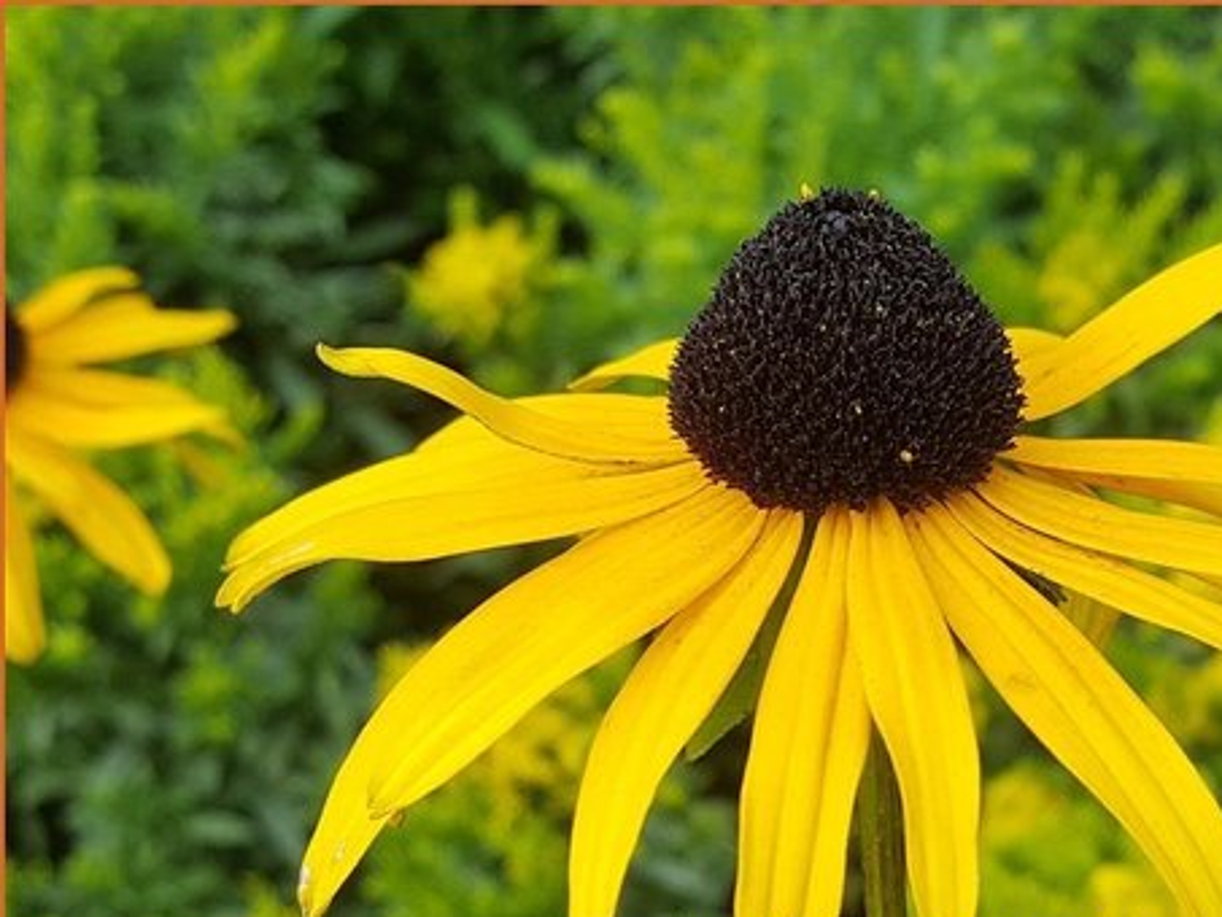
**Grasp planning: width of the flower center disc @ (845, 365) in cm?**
1.6cm

